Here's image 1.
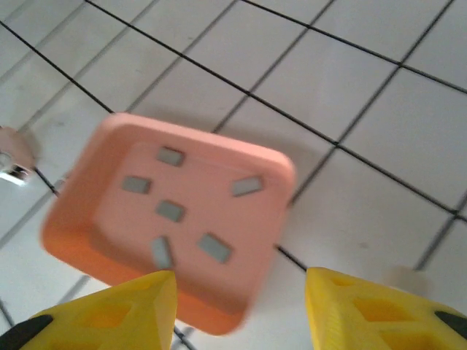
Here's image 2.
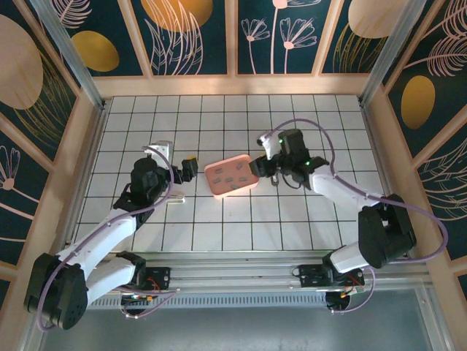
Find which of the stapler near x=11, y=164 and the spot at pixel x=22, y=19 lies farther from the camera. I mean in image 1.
The spot at pixel x=22, y=19
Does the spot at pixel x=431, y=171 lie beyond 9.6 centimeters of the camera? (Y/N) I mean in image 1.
Y
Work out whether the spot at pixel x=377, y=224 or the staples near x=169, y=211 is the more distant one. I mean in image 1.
The staples near x=169, y=211
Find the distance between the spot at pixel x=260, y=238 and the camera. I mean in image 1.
23.0 centimeters
